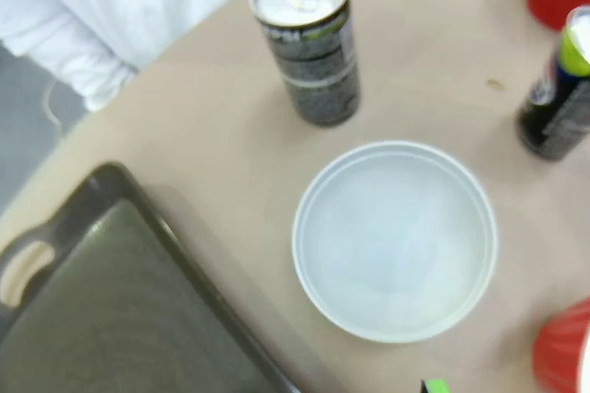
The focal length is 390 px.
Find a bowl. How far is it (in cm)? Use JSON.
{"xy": [395, 240], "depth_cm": 24.6}
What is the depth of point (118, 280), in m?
0.28
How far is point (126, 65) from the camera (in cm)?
40.7
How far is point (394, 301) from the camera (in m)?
0.24
